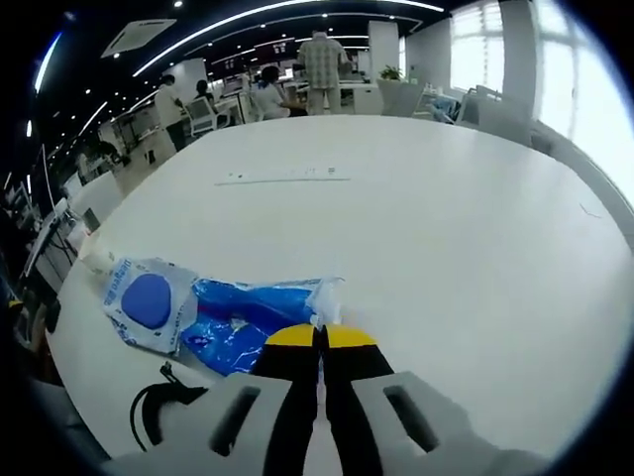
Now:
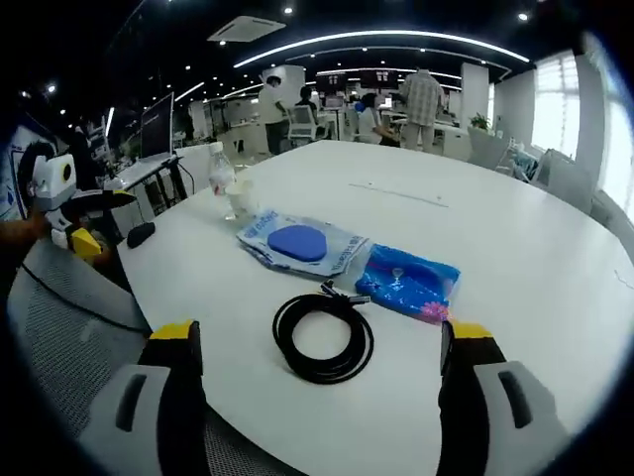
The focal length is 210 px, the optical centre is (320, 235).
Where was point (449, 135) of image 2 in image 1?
[358, 92]
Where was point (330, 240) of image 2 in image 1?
[174, 289]
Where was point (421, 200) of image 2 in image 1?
[305, 182]
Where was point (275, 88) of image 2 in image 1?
[172, 87]
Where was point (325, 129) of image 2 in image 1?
[227, 116]
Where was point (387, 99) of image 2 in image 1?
[288, 70]
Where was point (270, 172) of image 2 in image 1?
[146, 193]
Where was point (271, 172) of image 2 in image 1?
[147, 193]
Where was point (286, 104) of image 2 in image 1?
[185, 101]
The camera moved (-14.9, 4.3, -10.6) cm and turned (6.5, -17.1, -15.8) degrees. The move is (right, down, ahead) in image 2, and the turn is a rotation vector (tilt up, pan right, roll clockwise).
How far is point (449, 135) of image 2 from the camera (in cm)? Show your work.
Match in image 1: (358, 92)
Lens distortion: too large to triangulate
Depth by eye ≈ 226.5 cm
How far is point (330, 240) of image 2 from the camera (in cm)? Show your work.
Match in image 1: (174, 289)
Lens distortion: too large to triangulate
Depth by eye ≈ 35.5 cm
